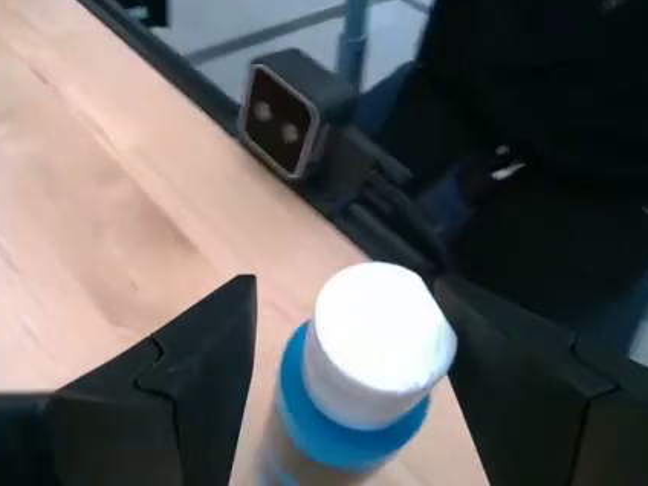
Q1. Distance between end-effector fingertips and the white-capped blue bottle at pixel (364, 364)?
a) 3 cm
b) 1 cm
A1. a)

